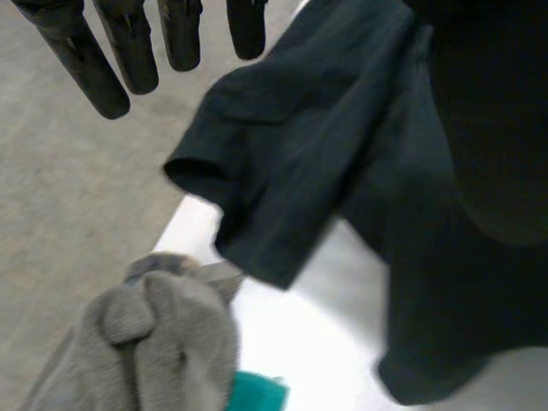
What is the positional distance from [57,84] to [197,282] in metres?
0.40

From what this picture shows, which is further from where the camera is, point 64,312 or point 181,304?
point 64,312

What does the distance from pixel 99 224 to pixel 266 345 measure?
41.5 centimetres

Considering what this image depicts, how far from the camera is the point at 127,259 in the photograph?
2.117 ft

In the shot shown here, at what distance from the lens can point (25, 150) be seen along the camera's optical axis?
1.811ft

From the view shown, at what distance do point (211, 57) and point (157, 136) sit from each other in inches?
6.45

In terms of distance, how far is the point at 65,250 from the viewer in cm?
59.7

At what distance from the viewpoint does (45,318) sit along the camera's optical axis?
59.5 centimetres

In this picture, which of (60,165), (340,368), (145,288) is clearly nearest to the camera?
(340,368)

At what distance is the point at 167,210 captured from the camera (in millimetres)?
667

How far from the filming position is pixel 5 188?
546 mm

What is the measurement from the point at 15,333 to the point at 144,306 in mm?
353

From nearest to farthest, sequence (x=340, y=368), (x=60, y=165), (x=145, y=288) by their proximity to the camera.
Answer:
(x=340, y=368)
(x=145, y=288)
(x=60, y=165)

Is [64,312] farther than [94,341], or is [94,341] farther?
[64,312]

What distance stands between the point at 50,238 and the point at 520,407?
0.60 m

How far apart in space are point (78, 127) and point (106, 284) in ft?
0.84

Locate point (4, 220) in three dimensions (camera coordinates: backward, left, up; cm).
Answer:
(-55.1, 38.9, -2.2)

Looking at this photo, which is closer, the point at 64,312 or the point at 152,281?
the point at 152,281

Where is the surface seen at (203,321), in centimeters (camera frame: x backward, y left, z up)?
(-34.1, 6.1, -10.1)

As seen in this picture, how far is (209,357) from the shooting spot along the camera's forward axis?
32.5 cm

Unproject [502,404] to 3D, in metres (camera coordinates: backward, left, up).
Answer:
(-0.203, -0.116, -0.101)

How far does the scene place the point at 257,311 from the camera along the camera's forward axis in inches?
13.24

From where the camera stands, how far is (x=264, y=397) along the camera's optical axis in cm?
28.6
